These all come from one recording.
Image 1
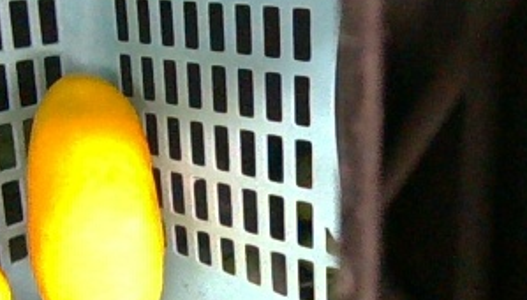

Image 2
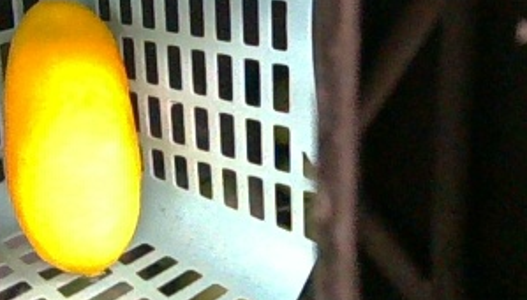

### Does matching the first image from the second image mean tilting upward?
Yes

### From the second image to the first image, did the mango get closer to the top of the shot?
No

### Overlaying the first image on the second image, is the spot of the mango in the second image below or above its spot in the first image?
Above

